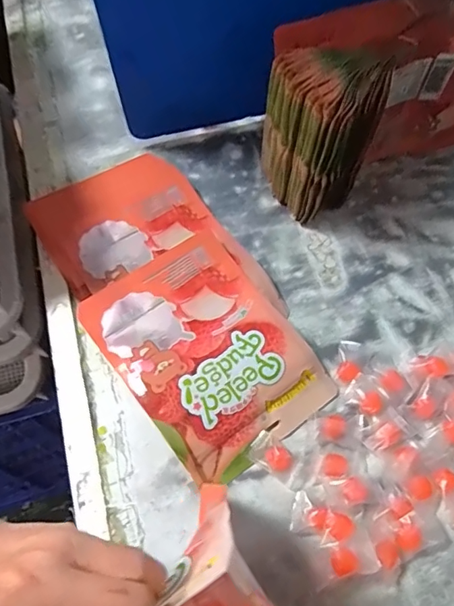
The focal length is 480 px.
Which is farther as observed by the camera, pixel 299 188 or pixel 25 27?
pixel 25 27

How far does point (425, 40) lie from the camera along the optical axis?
46.8cm

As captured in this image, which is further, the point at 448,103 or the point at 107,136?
the point at 107,136

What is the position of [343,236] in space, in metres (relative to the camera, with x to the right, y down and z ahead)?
(0.134, -0.075, 0.547)

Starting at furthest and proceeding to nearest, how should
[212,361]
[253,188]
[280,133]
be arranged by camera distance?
1. [253,188]
2. [280,133]
3. [212,361]

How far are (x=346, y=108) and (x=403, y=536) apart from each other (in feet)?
1.20

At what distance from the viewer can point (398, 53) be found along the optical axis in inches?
18.51

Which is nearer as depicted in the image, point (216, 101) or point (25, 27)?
point (216, 101)

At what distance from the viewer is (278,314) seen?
0.47m

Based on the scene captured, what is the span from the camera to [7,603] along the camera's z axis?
17.0 centimetres

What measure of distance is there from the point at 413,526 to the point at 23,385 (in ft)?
1.62

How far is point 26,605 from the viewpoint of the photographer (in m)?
0.17

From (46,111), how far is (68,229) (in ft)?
0.67

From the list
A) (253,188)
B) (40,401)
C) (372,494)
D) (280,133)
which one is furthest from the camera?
(40,401)

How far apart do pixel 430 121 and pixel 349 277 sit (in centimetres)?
21.3

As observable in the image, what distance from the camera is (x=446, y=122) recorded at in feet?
1.85

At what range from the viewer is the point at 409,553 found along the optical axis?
374 mm

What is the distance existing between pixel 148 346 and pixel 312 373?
0.516ft

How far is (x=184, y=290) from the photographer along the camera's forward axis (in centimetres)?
49.3

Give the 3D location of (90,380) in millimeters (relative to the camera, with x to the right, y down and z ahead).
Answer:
(-128, 76, 470)

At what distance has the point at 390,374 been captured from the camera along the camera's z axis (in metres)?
0.45

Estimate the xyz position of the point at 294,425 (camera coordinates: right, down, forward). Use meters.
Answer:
(0.063, 0.115, 0.436)
